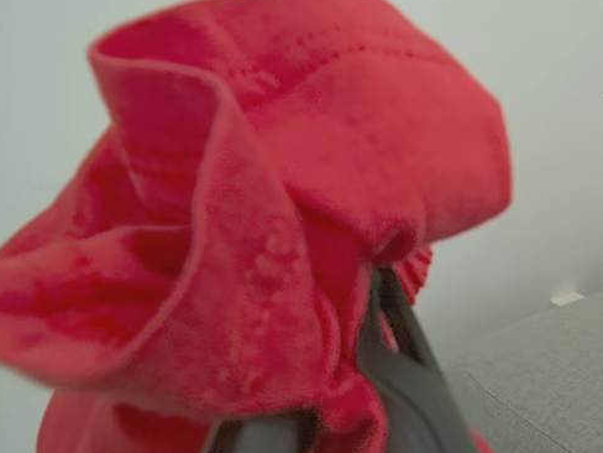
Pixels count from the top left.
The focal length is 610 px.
Comparing pixel (554, 27) and pixel (573, 386), the more distant object is pixel (554, 27).
Of pixel (520, 284) and pixel (83, 110), the camera is closer to pixel (83, 110).
When pixel (575, 12) and pixel (541, 248) are compared by camera distance, the farther is pixel (541, 248).
Looking through the camera, pixel (601, 53) is about 0.964 meters away.
The straight-line distance between pixel (520, 284) and pixel (573, 386) is 0.512 meters.
